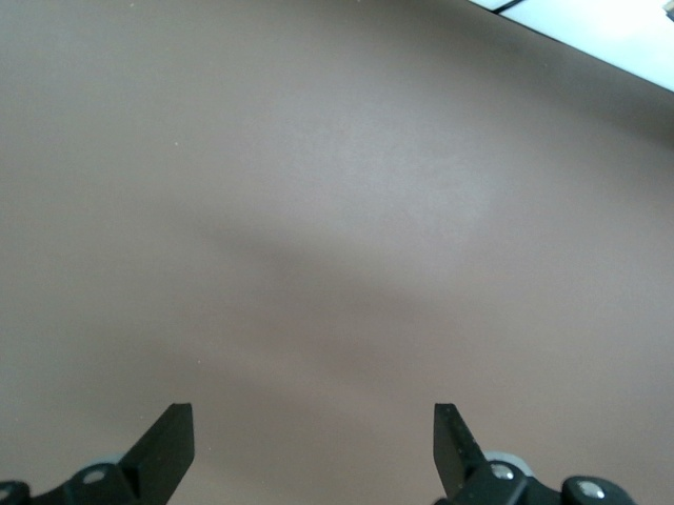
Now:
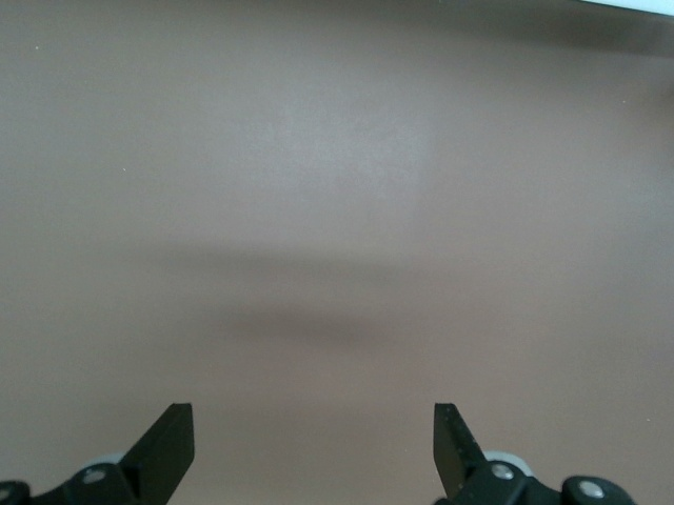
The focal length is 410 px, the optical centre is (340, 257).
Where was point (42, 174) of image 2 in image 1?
[98, 126]
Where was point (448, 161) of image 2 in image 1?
[504, 230]
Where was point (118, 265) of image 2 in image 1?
[141, 235]
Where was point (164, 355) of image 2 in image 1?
[159, 337]
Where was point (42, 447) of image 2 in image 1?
[16, 388]
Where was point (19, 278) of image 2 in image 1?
[46, 219]
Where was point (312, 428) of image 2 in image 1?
[280, 458]
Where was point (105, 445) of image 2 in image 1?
[75, 406]
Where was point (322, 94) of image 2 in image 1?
[395, 125]
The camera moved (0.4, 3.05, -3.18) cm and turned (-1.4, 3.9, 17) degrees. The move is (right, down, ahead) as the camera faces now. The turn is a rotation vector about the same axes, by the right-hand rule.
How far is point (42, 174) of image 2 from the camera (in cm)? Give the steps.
Same point in image 1: (98, 126)
Lens distortion: small
Without the rotation = (98, 126) rotated by (1.4, -3.9, -17) degrees = (26, 194)
Disparity in y = 194 - 174 = 20 px
Pixels from centre = 194 - 257 = -63 px
Depth = (focal length · move down - pixels from centre · move ahead) / disparity = (410 · 3.05 - (-63) · (-3.18)) / 20 = (1250.5 - 200.34) / 20 = 1050.16 / 20 = 52.5 cm
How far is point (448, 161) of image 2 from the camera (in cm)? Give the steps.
Same point in image 1: (504, 230)
Lens distortion: small
Without the rotation = (504, 230) rotated by (1.4, -3.9, -17) degrees = (457, 179)
Disparity in y = 179 - 161 = 18 px
Pixels from centre = 179 - 257 = -78 px
Depth = (focal length · move down - pixels from centre · move ahead) / disparity = (410 · 3.05 - (-78) · (-3.18)) / 18 = (1250.5 - 248.04) / 18 = 1002.46 / 18 = 55.7 cm
